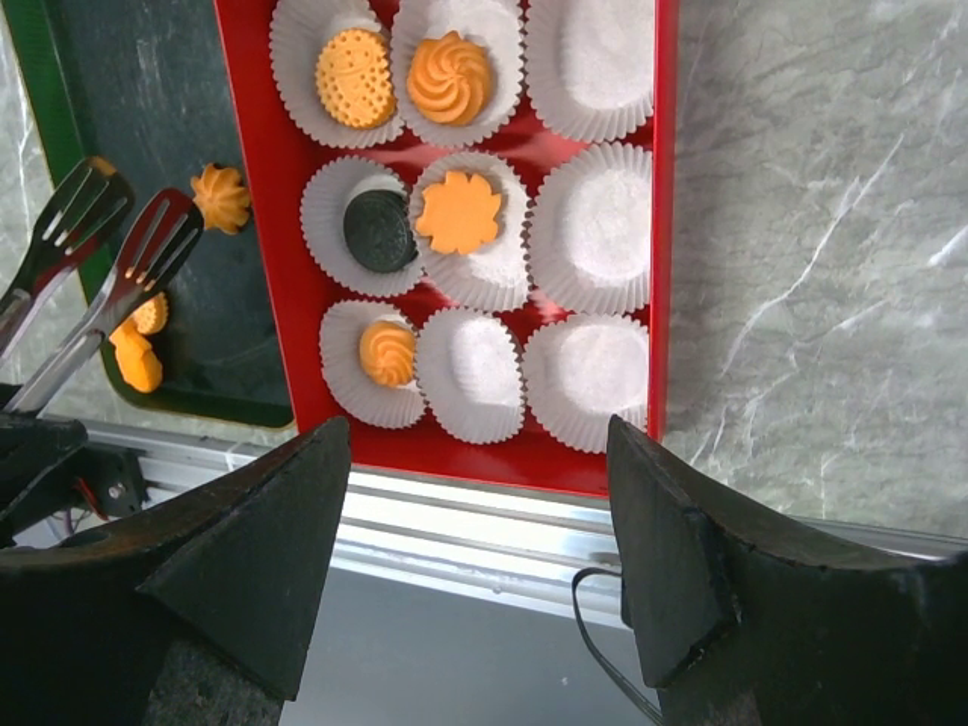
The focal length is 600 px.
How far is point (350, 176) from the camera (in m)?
0.324
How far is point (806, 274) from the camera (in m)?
0.278
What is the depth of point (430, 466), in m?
0.325
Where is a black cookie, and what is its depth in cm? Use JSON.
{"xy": [378, 235], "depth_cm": 33.2}
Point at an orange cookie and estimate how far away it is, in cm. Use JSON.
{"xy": [354, 89], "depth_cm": 30.8}
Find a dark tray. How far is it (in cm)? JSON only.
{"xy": [126, 82], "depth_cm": 37.5}
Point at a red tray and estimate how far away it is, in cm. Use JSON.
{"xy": [283, 158], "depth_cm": 31.3}
